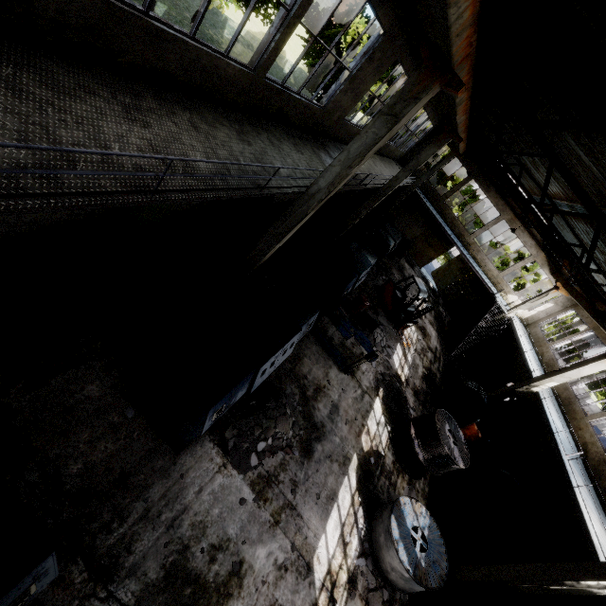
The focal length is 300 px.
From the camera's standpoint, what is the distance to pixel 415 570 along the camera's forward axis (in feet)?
25.4

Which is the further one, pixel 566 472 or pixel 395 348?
pixel 395 348

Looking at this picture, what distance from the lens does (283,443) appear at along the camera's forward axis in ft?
26.9

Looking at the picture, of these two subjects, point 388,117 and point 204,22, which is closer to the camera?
point 388,117

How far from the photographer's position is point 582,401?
45.3 meters

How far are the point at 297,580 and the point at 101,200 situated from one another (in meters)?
8.27

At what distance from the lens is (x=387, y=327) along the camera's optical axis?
16891 mm

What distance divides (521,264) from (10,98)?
99.4 feet

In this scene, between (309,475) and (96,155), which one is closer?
(96,155)

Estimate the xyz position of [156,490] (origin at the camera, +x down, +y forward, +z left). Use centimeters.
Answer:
(359, 579, 280)

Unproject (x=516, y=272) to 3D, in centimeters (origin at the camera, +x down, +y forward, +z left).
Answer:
(-448, 4416, -3112)

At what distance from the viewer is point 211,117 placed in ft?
20.9

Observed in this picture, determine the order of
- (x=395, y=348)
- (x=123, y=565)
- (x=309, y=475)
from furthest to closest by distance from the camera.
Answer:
(x=395, y=348)
(x=309, y=475)
(x=123, y=565)

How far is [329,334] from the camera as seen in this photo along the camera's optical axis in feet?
41.3

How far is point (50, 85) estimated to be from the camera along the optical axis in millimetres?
3795

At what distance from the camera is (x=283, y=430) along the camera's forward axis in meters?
8.09

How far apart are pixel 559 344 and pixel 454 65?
2336 cm

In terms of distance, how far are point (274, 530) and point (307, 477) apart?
5.26 ft

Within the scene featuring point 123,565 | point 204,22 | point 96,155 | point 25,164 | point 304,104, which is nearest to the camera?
point 25,164

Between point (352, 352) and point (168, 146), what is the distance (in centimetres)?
1039

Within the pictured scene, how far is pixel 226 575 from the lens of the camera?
19.2 ft

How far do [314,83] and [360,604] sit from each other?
29131 mm

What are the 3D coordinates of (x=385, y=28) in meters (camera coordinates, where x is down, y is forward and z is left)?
(-7.80, 8.62, -2.36)
